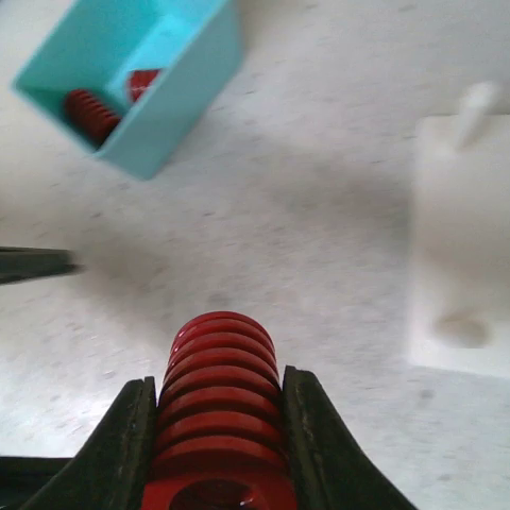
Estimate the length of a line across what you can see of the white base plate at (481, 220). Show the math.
Physical size ≈ 15.0 cm
Edge pixels: (480, 132), (480, 373)
Size in pixels = 373 - 132 = 241 px
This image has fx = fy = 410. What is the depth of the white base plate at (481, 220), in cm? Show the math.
Distance = focal length · physical size / size in pixels = 410 · 15.0 / 241 = 25.5 cm
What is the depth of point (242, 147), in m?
0.316
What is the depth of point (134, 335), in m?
0.311
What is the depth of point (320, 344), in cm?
27.3
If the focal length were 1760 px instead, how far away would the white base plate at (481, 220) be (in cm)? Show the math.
Distance = focal length · physical size / size in pixels = 1760 · 15.0 / 241 = 109.5 cm
